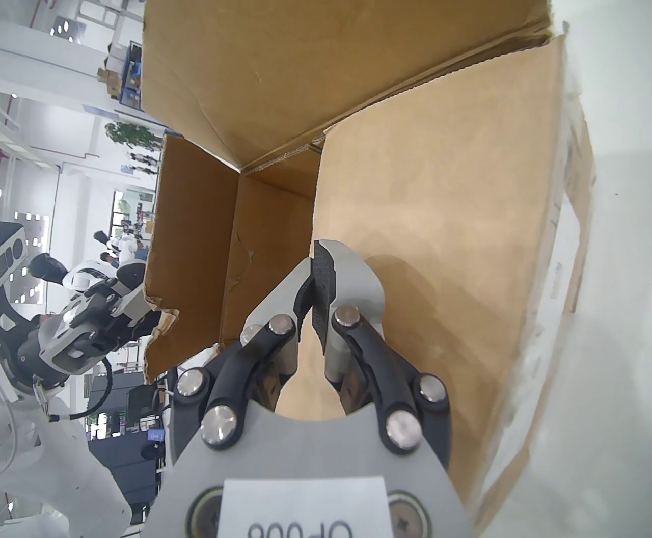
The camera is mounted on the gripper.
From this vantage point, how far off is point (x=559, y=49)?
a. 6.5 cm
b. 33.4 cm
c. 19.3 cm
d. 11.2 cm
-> a
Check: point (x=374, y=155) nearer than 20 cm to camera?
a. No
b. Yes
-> b
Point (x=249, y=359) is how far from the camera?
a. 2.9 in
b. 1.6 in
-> a
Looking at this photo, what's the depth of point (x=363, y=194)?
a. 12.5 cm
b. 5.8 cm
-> a
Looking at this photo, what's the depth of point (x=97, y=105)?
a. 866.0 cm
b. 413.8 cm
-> b
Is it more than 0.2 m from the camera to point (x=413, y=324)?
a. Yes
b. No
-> b
